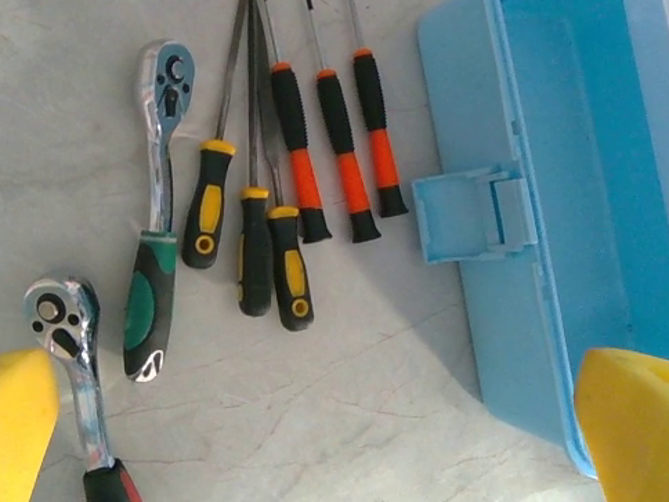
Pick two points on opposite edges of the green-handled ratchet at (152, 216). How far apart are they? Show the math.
Physical span ≈ 15.1 cm
Opposite edges: (138, 381), (169, 41)
Span in the image = √((169 − 138)² + (381 − 41)²) = 341 px
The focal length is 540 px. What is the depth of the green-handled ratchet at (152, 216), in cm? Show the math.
Distance = focal length × physical span / span in the image = 540 × 15.1 / 341 = 23.9 cm
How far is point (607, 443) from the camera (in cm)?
8.5
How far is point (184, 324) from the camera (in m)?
0.256
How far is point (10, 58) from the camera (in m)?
0.239
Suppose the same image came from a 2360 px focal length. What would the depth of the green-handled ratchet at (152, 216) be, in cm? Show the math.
Distance = focal length × physical span / span in the image = 2360 × 15.1 / 341 = 104.5 cm
